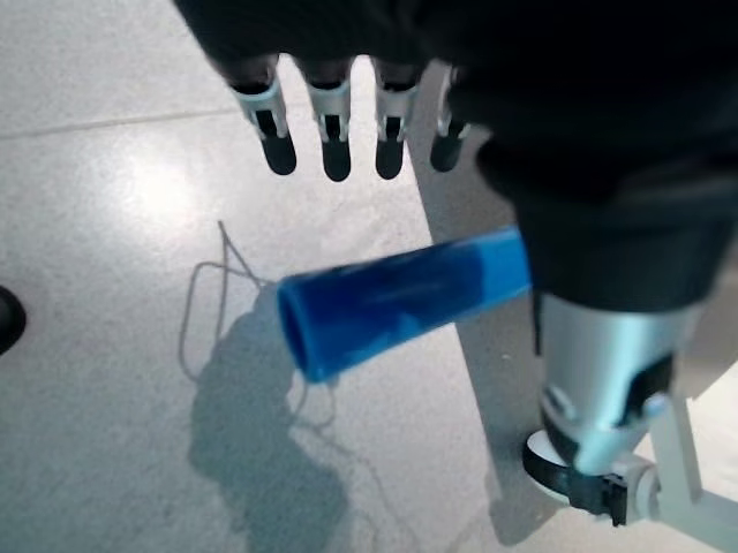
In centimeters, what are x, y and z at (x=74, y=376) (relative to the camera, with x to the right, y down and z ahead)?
(-27.3, 7.4, 32.7)

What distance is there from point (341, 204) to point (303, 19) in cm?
38.4

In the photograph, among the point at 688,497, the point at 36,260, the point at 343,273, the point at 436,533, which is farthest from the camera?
the point at 436,533

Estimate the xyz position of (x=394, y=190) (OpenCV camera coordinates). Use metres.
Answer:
(0.023, -0.137, 0.475)

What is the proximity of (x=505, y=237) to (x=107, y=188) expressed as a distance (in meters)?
0.364

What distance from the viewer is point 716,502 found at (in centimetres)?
35.5

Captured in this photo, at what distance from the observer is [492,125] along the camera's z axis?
2.78 inches

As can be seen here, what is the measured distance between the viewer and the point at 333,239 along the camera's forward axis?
17.19 inches

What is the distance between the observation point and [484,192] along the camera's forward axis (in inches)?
21.20

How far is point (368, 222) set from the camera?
0.456 m

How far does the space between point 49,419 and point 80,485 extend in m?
0.066

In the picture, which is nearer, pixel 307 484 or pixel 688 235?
pixel 688 235

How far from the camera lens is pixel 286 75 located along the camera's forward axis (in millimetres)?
417

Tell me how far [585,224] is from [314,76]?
8.5 centimetres

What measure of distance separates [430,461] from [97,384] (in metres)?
0.383

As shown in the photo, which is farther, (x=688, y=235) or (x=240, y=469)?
(x=240, y=469)

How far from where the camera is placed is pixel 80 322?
330mm

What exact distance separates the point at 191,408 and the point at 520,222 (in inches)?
14.99

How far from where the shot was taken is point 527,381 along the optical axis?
0.545 meters

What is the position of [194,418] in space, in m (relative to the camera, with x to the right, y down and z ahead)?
(-0.185, 0.126, 0.367)

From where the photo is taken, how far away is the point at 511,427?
0.529m

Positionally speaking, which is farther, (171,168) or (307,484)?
(307,484)

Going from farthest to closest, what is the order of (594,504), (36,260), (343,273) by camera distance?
(594,504) → (36,260) → (343,273)
